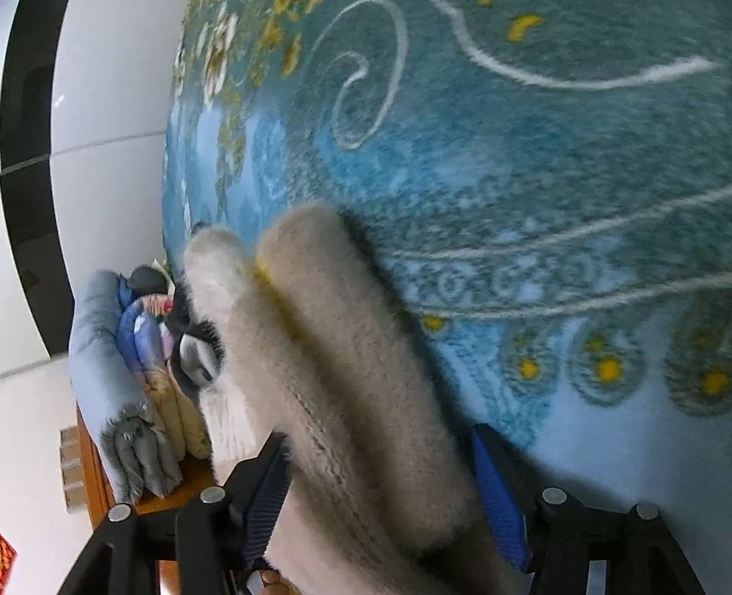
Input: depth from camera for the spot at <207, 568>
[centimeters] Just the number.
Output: 4.6
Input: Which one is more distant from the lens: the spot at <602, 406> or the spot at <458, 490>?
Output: spot at <458, 490>
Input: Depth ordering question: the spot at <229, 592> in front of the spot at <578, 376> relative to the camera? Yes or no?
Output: yes
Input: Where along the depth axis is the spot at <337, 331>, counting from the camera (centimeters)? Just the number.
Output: 11.9
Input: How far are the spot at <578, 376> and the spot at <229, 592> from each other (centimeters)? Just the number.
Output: 9.6
